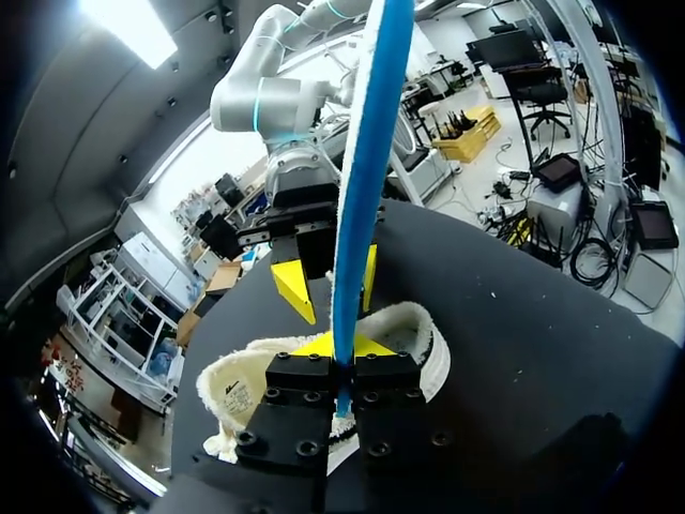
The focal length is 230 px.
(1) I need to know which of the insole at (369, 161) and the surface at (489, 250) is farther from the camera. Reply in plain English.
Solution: The surface at (489, 250) is deeper.
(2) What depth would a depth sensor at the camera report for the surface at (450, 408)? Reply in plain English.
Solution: That's 12.2 centimeters.
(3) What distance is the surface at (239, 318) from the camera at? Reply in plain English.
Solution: It's 43.6 centimeters away.
